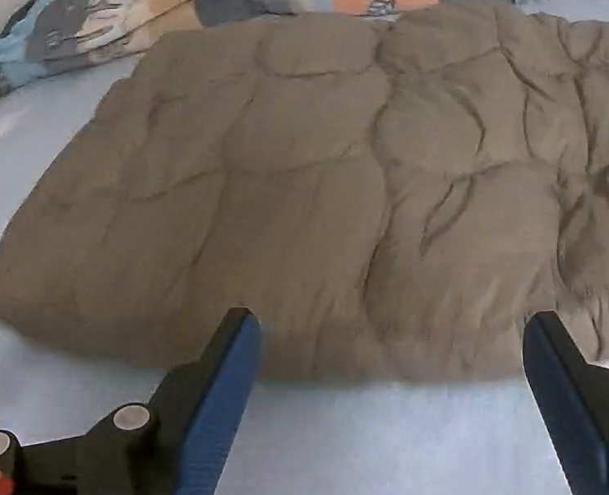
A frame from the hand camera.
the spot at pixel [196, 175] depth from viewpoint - 30.7 cm
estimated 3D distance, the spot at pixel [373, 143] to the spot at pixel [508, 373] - 14.8 cm
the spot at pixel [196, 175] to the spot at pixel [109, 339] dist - 11.5 cm
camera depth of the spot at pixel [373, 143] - 28.3 cm
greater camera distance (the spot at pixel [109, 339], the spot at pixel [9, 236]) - the spot at pixel [9, 236]
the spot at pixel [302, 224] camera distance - 25.9 cm
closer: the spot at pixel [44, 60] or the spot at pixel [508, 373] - the spot at pixel [508, 373]
